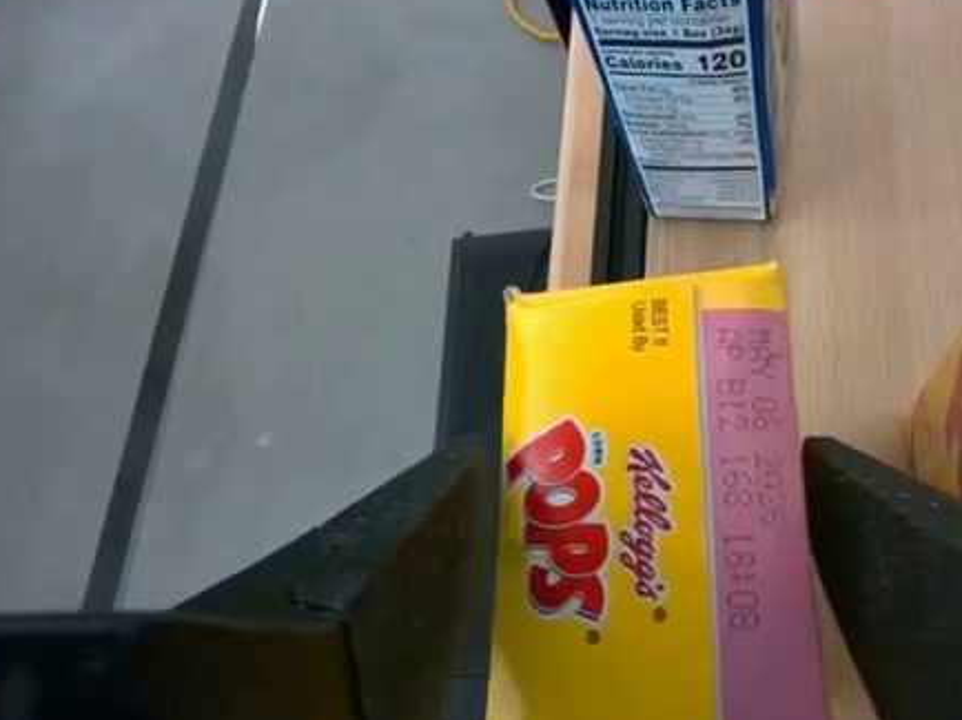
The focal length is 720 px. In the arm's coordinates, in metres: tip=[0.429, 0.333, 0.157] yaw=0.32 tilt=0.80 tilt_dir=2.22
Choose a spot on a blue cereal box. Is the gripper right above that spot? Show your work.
Blue cereal box: at (686, 1)
Going straight down, the gripper lands at: (646, 466)
Error right in the picture ~ 0.011 m
Error up in the picture ~ 0.096 m
Picture right, in the arm's axes = (cos(yaw), sin(yaw)) = (cos(0.32), sin(0.32)) = (0.949, 0.315)
Picture up, in the arm's axes = (-sin(yaw), cos(yaw)) = (-0.315, 0.949)
Move = error right * picture right + error up * picture up = 0.011 * (0.949, 0.315) + 0.096 * (-0.315, 0.949) = (-0.020, 0.095) m
New position = tip + move = (0.429, 0.333) + (-0.020, 0.095) = (0.409, 0.428) m
Length of the move = sqrt((-0.020)**2 + 0.095**2) = 0.097 m
Lined up (within 0.02 m)? 0.097 >= 0.02, so no
